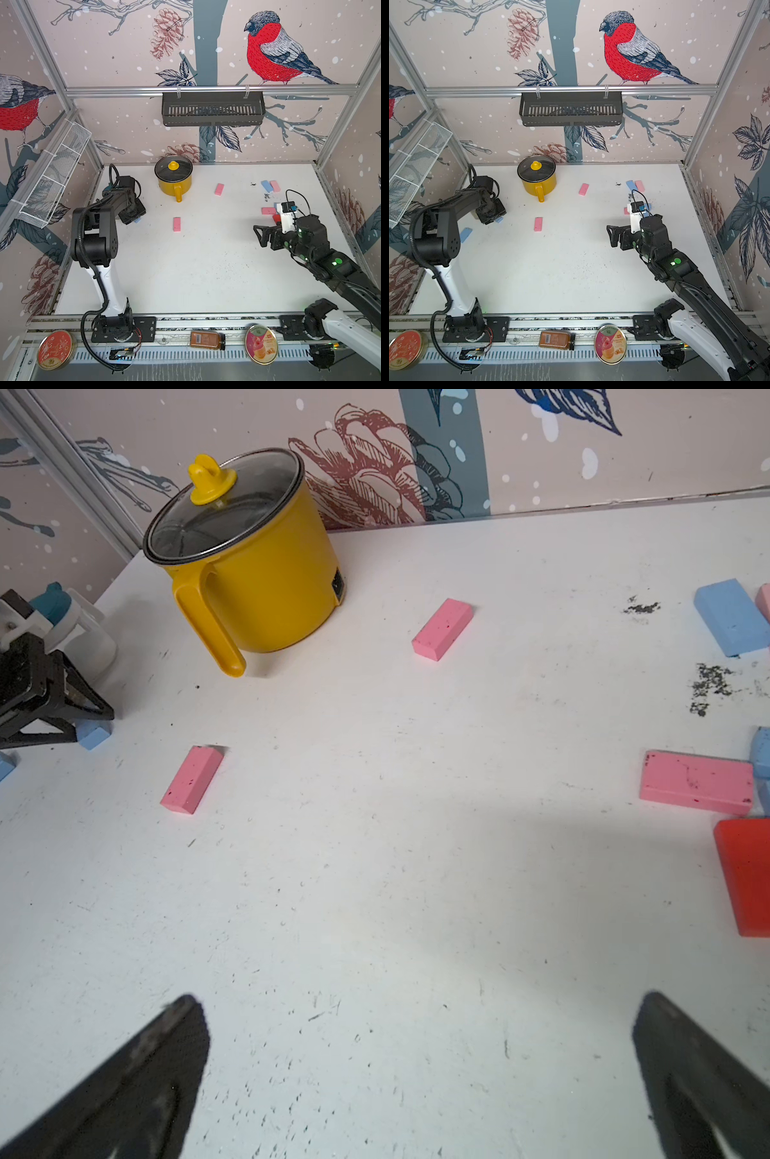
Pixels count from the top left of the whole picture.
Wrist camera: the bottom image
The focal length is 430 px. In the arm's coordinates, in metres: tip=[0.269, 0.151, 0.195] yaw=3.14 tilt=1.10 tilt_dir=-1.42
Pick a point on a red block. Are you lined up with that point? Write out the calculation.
Red block: at (764, 876)
Where the gripper would land if lowered straight down: (513, 1063)
Error right in the picture: about 0.149 m
Error up in the picture: about 0.082 m
Picture right, in the arm's axes = (cos(yaw), sin(yaw)) = (cos(3.14), sin(3.14)) = (-1.000, 0.002)
Picture up, in the arm's axes = (-sin(yaw), cos(yaw)) = (-0.002, -1.000)
Move = error right * picture right + error up * picture up = 0.149 * (-1.000, 0.002) + 0.082 * (-0.002, -1.000) = (-0.149, -0.082) m
Target = tip + move = (0.269, 0.151) + (-0.149, -0.082) = (0.120, 0.069) m
Distance to move = sqrt((-0.149)^2 + (-0.082)^2) = 0.170 m
Lined up (within 0.02 m)? 0.170 >= 0.02, so no
